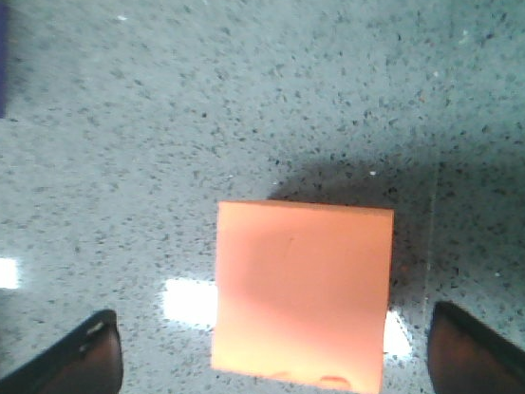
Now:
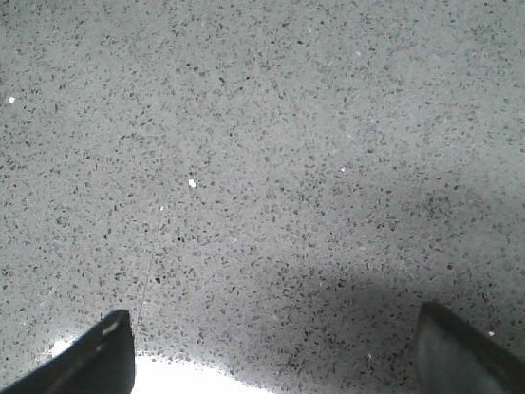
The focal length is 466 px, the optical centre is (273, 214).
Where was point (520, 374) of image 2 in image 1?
on the gripper
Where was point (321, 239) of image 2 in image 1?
out of view
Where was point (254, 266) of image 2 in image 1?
out of view
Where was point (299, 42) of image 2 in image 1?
out of view
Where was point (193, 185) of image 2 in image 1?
out of view
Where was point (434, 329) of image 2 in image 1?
on the gripper
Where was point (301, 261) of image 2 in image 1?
out of view
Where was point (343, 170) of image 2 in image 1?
out of view
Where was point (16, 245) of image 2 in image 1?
out of view
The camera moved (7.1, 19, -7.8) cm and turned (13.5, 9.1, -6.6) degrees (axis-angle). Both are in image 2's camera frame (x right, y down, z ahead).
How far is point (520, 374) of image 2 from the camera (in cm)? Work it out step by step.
Match in image 1: it moves with the camera, so can't triangulate
Estimated depth ≈ 8.2 cm
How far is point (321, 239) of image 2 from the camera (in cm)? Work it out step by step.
Match in image 1: out of view, so can't triangulate
Estimated depth ≈ 24.7 cm
